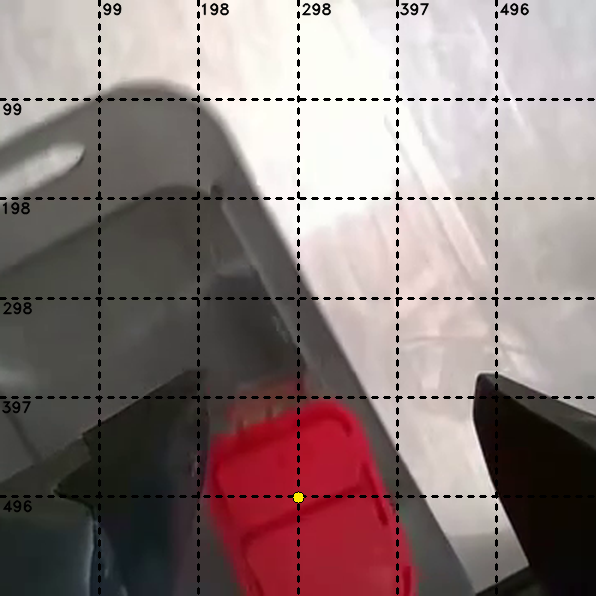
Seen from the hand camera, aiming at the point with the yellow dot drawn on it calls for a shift down.
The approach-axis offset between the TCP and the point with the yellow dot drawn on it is 26 millimeters.
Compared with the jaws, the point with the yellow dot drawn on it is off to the left.
